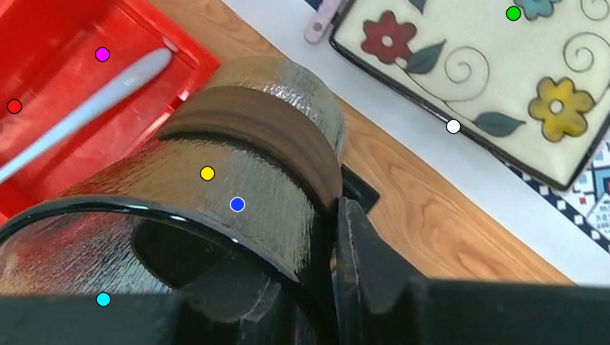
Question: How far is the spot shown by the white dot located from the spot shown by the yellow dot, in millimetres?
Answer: 264

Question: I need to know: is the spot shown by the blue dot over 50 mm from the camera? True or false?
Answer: true

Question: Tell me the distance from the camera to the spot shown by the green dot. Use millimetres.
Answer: 345

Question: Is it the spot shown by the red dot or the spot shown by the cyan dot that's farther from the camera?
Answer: spot shown by the red dot

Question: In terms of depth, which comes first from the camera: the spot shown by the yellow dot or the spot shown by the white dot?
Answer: spot shown by the yellow dot

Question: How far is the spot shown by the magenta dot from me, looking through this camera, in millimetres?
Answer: 338

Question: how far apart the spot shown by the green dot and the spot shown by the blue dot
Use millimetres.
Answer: 326

